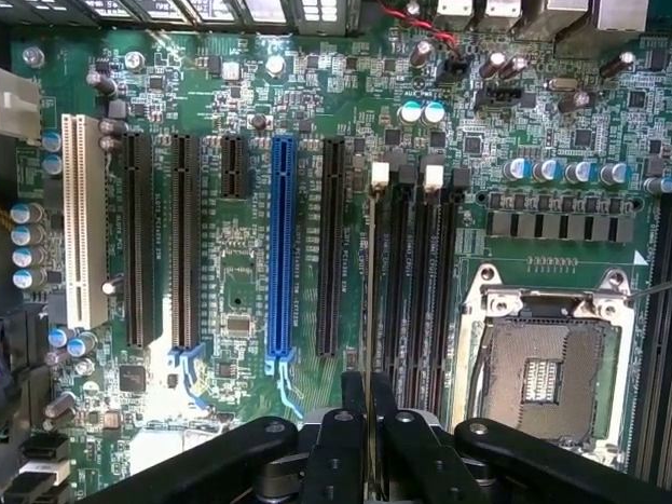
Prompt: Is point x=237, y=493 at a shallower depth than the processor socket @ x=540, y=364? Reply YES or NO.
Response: YES.

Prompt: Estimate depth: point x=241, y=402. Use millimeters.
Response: 190mm.

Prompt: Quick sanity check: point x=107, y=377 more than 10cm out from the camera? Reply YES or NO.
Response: YES.

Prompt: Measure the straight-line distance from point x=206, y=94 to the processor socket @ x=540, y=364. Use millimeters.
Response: 185mm.

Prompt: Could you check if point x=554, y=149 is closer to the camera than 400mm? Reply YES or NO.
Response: YES.

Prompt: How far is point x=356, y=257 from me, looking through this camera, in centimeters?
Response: 18.3cm.

